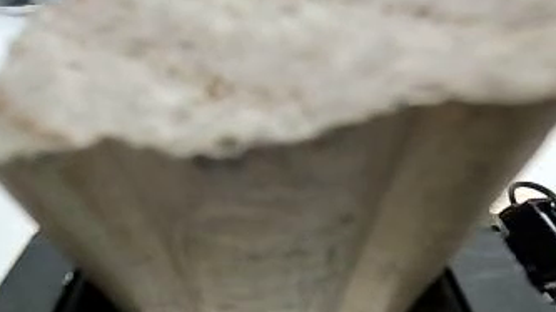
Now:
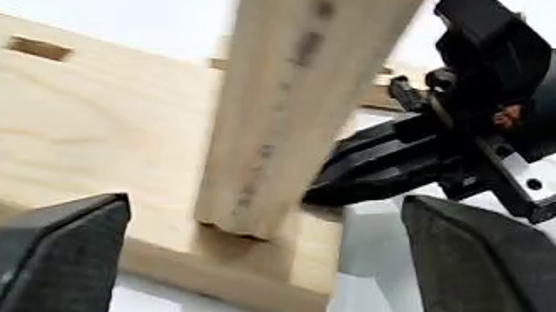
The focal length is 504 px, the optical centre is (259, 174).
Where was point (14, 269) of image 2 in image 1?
on the gripper
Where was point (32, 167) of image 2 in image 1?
hidden
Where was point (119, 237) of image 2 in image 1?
on the gripper
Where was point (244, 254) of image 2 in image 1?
out of view
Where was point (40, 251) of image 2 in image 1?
on the gripper
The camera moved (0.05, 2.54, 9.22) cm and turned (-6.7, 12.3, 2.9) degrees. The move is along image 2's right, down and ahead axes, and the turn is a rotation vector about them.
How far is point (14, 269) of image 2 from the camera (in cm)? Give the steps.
Match in image 1: it moves with the camera, so can't triangulate
Estimated depth ≈ 6.4 cm
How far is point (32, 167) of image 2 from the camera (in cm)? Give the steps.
Match in image 1: hidden, so can't triangulate
Estimated depth ≈ 22.8 cm
